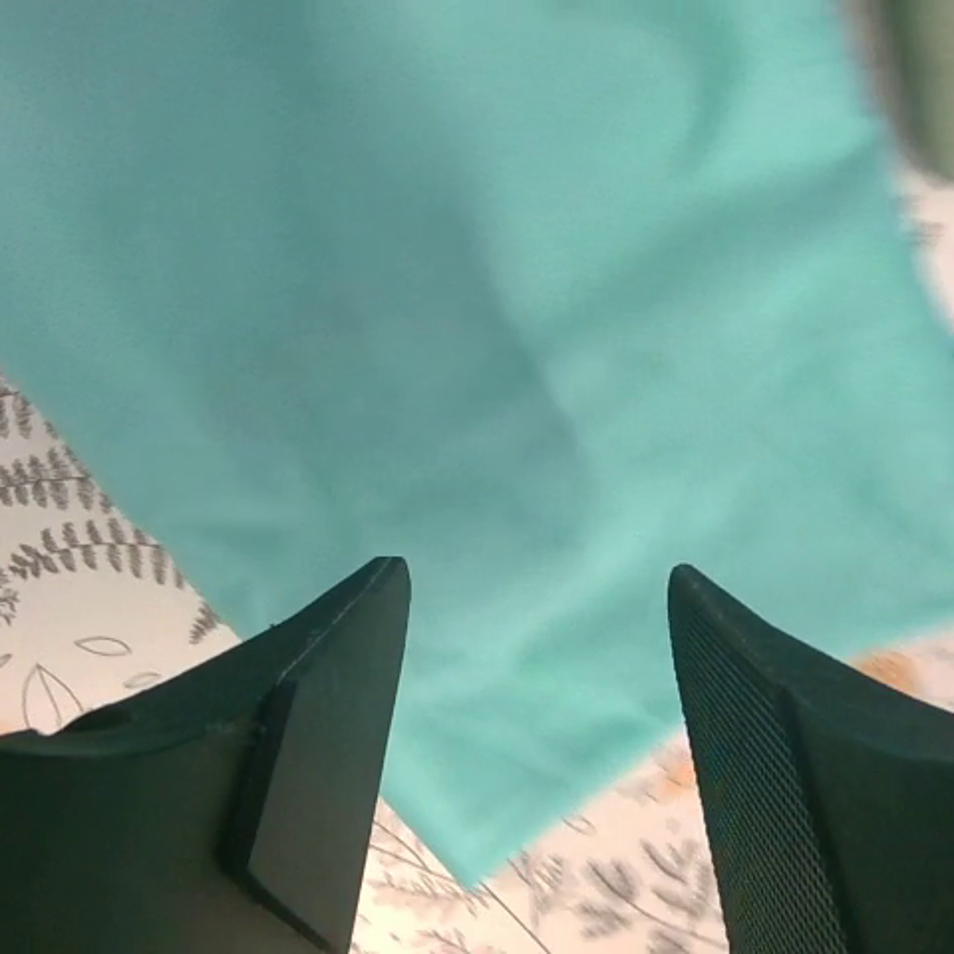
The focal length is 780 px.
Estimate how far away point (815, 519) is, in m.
0.209
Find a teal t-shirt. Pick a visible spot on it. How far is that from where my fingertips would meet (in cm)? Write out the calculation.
Where the fingertips would meet: at (531, 578), depth ≈ 14.9 cm
Teal t-shirt: at (476, 299), depth ≈ 18.3 cm
Ahead = object depth − fingertip depth = 18.3 − 14.9 = 3.4 cm
Right of the fingertips ≈ -1.3 cm
Down from the fingertips ≈ -6.1 cm
Total distance = √(ahead² + right² + down²) = √(3.4² + (-1.3)² + (-6.1)²) = 7.1 cm
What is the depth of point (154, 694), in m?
0.082
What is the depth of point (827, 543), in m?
0.212
